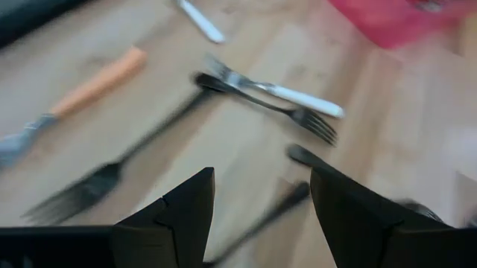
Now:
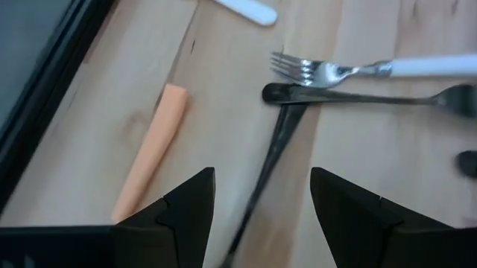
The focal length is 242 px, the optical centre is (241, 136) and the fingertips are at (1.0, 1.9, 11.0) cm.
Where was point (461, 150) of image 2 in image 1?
[292, 142]
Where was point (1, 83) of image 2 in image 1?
out of view
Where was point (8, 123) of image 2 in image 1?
out of view
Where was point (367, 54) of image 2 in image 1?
[266, 79]
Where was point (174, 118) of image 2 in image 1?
[126, 69]
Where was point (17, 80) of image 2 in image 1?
out of view
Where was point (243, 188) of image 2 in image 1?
[145, 130]
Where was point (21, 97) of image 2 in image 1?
out of view
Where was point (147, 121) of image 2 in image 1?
[106, 64]
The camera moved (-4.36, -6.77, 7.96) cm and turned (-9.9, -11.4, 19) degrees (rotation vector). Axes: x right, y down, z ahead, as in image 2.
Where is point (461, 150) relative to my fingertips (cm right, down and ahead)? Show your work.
Same point in image 1: (292, 142)
Lens distortion: small
With the camera's turn undone = (292, 142) rotated by (9.9, 11.4, -19) degrees = (338, 73)
Parallax in x = 338 − 461 = -123 px
Pixels from centre = 338 − 241 = 97 px
Depth = (focal length × move right − pixels from centre × move ahead) ÷ parallax = (242 × (-4.36) − 97 × 7.96) ÷ (-123) = (-1055.12 − 772.12) ÷ (-123) = -1827.24 ÷ (-123) = 14.9 cm
Right of the camera ≈ 13.8 cm
Down from the camera ≈ 0.9 cm
Offset = (right, down, depth) − fingertips = (13.8, 0.9, 14.9) − (1.0, 1.9, 11.0) = (12.8, -1.0, 3.9) cm
Between the fingers? no
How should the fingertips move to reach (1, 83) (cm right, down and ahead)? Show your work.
Same point in image 1: out of view, so can't triangulate
Depth ≈ 21.9 cm
Right of the camera ≈ -21.9 cm
Down from the camera ≈ -4.9 cm
Offset = (right, down, depth) − fingertips = (-21.9, -4.9, 21.9) − (1.0, 1.9, 11.0) = (-22.9, -6.8, 10.9) cm
Between the fingers? no
